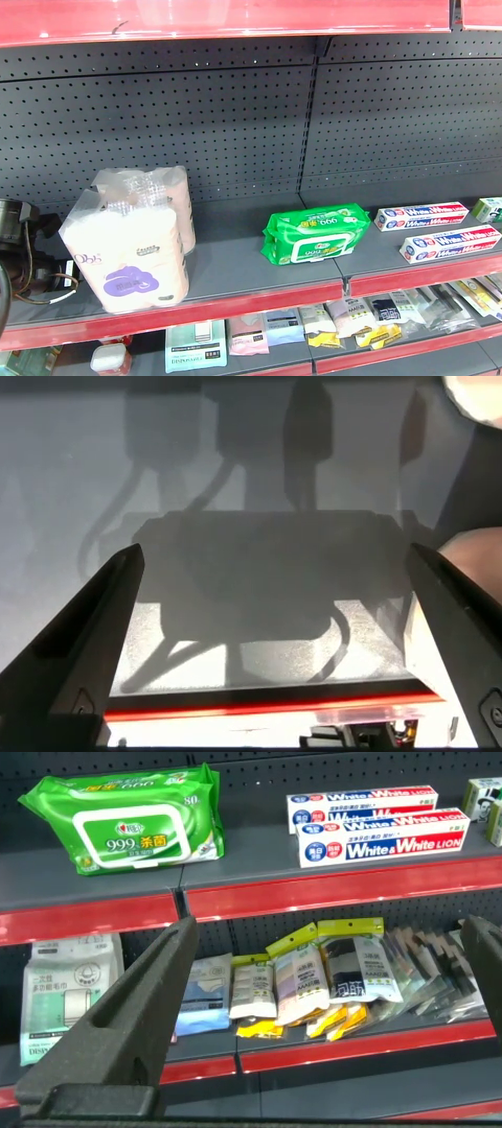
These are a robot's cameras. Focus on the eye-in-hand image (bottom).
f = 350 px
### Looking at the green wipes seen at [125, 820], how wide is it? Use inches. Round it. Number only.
4

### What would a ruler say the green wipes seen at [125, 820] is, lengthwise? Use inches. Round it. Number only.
7

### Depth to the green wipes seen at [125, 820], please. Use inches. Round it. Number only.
15

